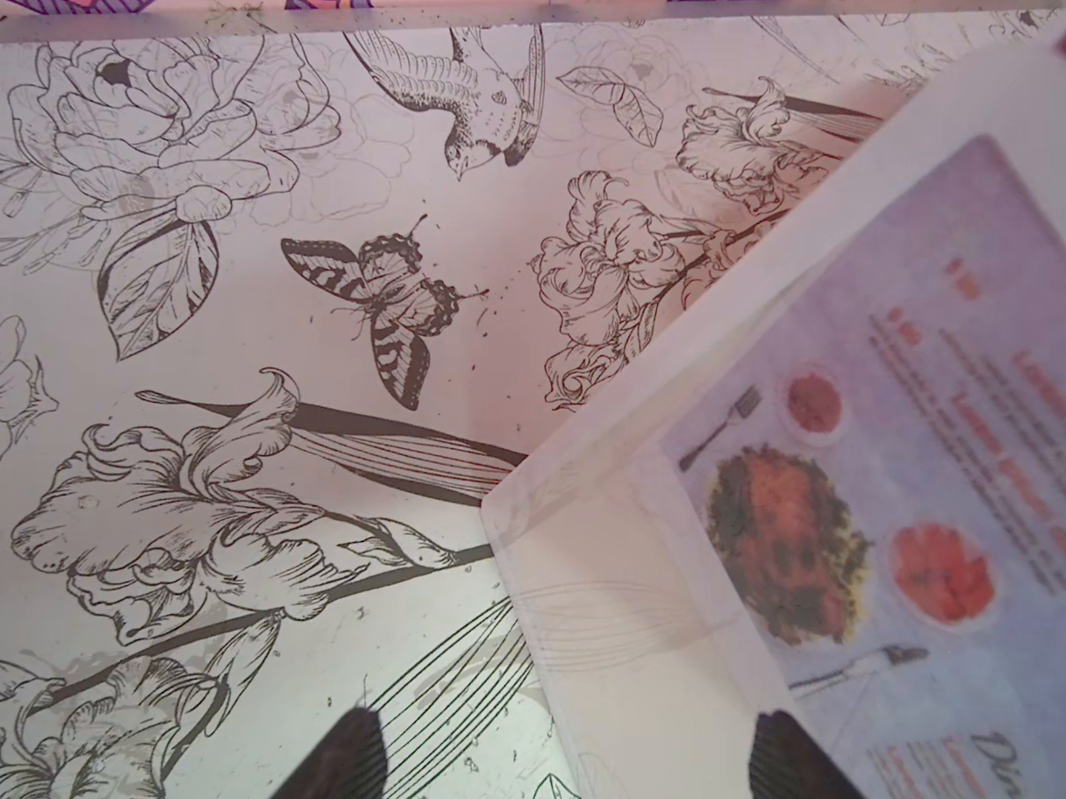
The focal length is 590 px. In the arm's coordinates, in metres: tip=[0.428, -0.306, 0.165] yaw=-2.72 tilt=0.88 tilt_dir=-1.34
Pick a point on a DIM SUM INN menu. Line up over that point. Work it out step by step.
DIM SUM INN menu: pixel (955, 505)
Spot straight below the gripper: (488, 698)
Gap right in the picture ≈ 0.056 m
Gap up in the picture ≈ 0.033 m
Picture right, in the arm's axes = (cos(yaw), sin(yaw)) = (cos(-2.72), sin(-2.72)) = (-0.912, -0.409)
Picture up, in the arm's axes = (-sin(yaw), cos(yaw)) = (0.409, -0.912)
Move = gap right × picture right + gap up × picture up = 0.056 × (-0.912, -0.409) + 0.033 × (0.409, -0.912) = (-0.038, -0.053) m
New position = tip + move = (0.428, -0.306) + (-0.038, -0.053) = (0.390, -0.359) m
Length of the move = √((-0.038)² + (-0.053)²) = 0.065 m
Lined up before the move (within 0.02 m)? 0.065 ≥ 0.02, so no
